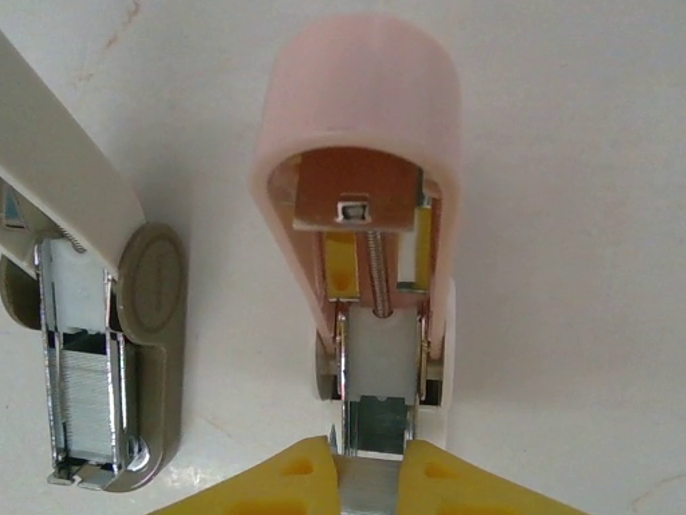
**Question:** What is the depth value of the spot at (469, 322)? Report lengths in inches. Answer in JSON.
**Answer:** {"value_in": 4.6}

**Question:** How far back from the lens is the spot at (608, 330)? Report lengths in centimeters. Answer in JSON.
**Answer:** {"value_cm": 11.1}

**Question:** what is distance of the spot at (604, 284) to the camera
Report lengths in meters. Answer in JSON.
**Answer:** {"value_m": 0.111}

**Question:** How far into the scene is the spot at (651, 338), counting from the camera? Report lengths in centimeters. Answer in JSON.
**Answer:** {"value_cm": 11.0}

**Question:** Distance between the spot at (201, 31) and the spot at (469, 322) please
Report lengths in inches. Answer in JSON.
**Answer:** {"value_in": 3.4}

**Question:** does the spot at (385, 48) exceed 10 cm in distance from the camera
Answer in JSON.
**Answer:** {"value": false}

